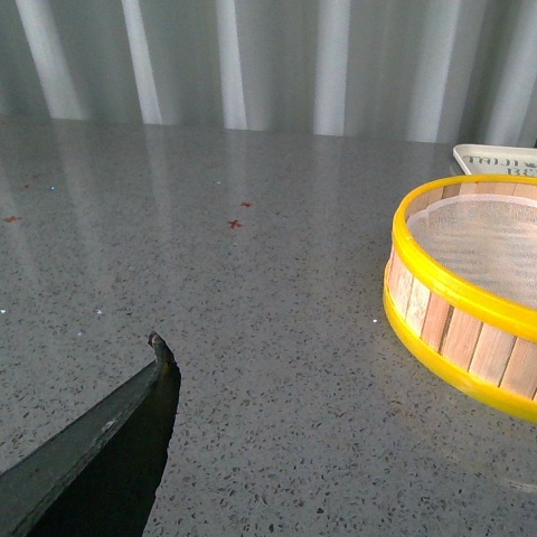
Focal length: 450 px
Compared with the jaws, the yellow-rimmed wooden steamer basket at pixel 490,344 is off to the right.
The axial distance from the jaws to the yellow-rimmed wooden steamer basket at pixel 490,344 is 0.11 meters.
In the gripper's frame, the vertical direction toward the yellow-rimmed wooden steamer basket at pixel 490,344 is down.
